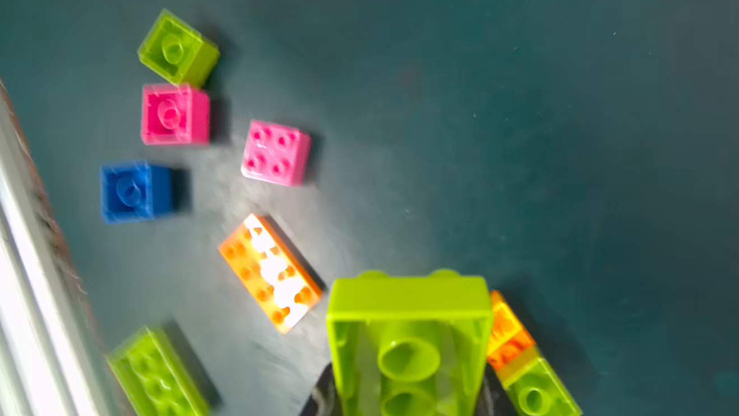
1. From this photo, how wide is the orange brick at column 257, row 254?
36 millimetres
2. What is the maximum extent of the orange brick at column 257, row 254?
66 millimetres
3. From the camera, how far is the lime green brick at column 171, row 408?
234 millimetres
